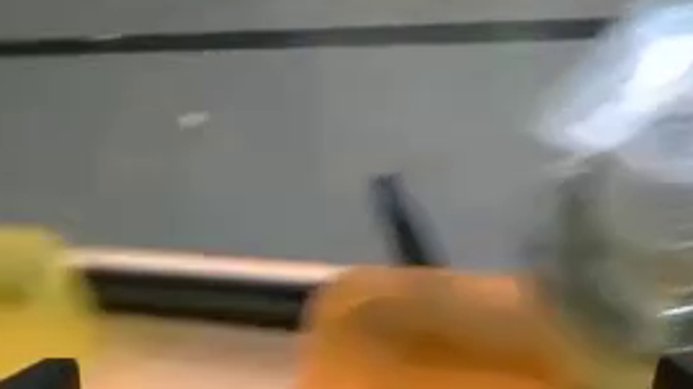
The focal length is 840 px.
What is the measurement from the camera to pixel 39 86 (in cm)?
218.4

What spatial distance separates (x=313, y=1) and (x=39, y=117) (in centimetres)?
75.2

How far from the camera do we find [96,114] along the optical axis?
2036 mm

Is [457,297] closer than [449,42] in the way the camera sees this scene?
Yes

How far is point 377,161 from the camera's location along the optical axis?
170.4 cm

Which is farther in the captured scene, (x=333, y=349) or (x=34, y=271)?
(x=34, y=271)

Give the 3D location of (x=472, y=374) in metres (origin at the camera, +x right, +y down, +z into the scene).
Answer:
(0.057, 0.083, 0.380)

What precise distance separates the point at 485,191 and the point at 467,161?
0.310 feet

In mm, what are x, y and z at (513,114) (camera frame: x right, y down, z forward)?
(331, -157, 1699)

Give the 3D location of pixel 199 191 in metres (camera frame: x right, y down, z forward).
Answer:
(-0.313, -0.004, 1.762)

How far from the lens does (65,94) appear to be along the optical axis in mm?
2127

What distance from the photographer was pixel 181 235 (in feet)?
5.54

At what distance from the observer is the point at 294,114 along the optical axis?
186.1 centimetres

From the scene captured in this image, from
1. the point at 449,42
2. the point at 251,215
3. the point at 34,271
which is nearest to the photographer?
the point at 34,271

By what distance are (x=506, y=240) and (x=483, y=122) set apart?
31.6 centimetres

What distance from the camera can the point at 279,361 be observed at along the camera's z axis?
408 mm

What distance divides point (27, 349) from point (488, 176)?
4.085 feet

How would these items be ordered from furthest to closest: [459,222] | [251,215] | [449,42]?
[449,42] → [251,215] → [459,222]

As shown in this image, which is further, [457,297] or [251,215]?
[251,215]

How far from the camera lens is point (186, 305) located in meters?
0.43

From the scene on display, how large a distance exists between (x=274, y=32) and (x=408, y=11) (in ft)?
1.10

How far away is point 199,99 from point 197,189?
1.002ft

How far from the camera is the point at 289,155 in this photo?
1.77 meters
